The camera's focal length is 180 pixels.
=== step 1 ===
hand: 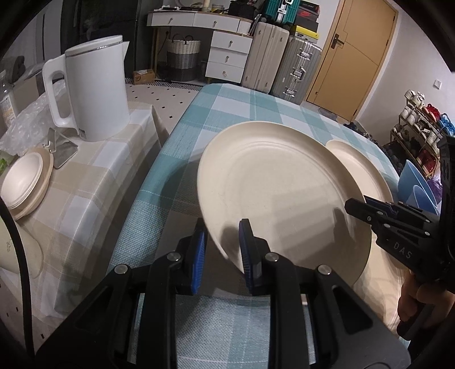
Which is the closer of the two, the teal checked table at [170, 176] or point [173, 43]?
The teal checked table at [170, 176].
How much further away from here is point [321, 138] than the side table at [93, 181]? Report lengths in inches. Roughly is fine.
5 inches.
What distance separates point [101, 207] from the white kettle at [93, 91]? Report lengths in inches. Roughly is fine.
11 inches.
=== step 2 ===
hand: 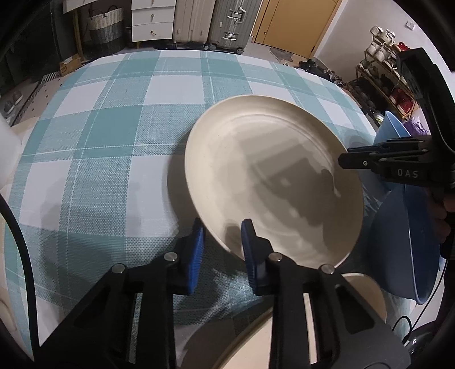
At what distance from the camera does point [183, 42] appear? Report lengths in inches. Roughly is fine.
61 inches.
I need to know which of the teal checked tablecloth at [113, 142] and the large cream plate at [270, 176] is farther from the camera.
The teal checked tablecloth.
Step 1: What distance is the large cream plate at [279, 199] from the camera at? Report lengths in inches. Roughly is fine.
7 inches.
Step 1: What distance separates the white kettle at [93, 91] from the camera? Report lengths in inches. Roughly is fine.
12 inches.
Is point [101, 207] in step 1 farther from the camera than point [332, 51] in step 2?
No.
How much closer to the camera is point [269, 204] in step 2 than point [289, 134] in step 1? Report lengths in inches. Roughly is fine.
3 inches.
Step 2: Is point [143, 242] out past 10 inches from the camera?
No.
